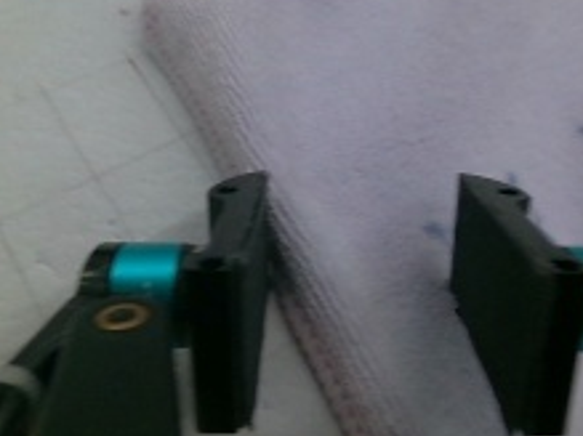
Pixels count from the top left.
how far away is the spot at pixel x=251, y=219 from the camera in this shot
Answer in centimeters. ~8.1 centimeters
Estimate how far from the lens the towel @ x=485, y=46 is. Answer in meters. ~0.141 meters
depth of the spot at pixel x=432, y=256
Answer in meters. ~0.101 meters
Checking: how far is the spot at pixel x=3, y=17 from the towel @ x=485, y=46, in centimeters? ~11.4 centimeters
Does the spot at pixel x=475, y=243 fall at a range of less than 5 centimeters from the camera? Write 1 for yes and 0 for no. 0
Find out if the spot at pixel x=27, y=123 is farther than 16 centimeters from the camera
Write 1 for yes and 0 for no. 0
